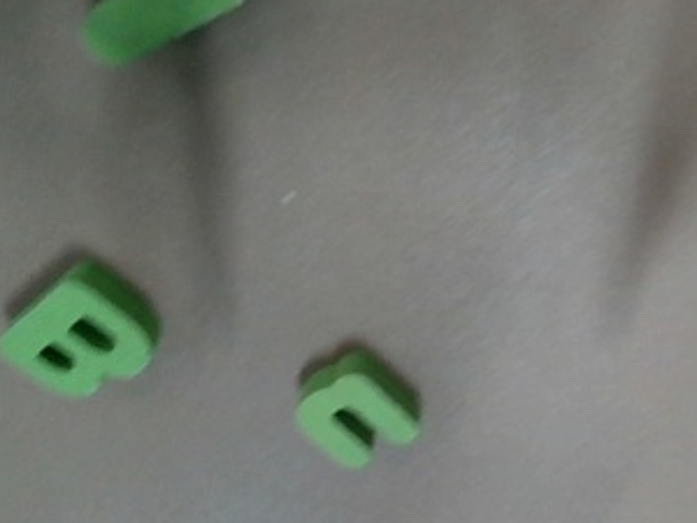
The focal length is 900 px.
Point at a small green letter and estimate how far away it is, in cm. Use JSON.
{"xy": [87, 331], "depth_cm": 19.0}
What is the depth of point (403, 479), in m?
0.225
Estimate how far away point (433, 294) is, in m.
0.188
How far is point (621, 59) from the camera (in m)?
0.153
